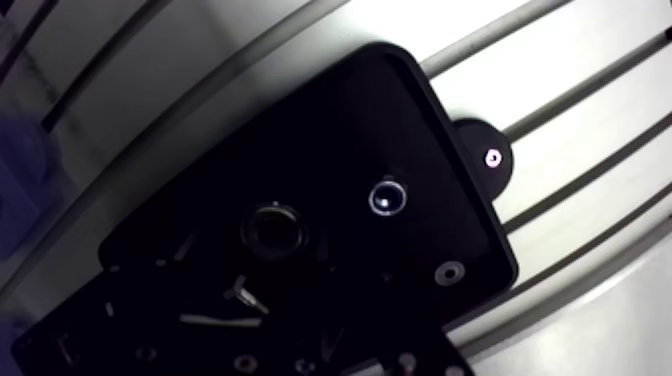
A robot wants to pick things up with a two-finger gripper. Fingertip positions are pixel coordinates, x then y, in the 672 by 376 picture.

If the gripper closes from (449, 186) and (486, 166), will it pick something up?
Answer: Yes

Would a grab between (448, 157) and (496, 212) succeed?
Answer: No

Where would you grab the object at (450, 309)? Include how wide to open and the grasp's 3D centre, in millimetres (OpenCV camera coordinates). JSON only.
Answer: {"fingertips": [[424, 165], [483, 129]], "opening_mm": 33, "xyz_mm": [56, -24, 170]}

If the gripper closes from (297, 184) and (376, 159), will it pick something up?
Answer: No

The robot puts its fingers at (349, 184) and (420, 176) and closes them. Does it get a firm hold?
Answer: Yes

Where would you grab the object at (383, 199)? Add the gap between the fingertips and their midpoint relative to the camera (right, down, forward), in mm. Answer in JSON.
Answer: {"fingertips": [[346, 197], [426, 179]], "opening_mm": 39, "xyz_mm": [26, -5, 181]}

